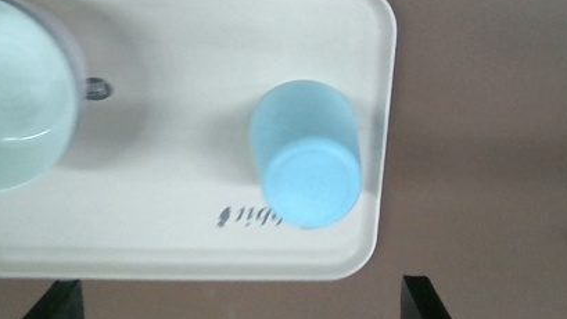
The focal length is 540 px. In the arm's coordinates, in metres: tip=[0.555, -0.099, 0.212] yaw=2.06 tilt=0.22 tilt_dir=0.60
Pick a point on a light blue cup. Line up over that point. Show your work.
Light blue cup: at (304, 126)
Spot straight below the gripper: (254, 84)
Error right in the image: about 0.029 m
Error up in the image: about -0.004 m
Image right, in the arm's axes = (cos(yaw), sin(yaw)) = (cos(2.06), sin(2.06)) = (-0.470, 0.883)
Image up, in the arm's axes = (-sin(yaw), cos(yaw)) = (-0.883, -0.470)
Move = error right * image right + error up * image up = 0.029 * (-0.470, 0.883) + (-0.004) * (-0.883, -0.470) = (-0.010, 0.027) m
Goal = tip + move = (0.555, -0.099) + (-0.010, 0.027) = (0.545, -0.072) m
Distance to move = sqrt((-0.010)^2 + 0.027^2) = 0.029 m
Lined up before moving (within 0.02 m)? 0.029 >= 0.02, so no
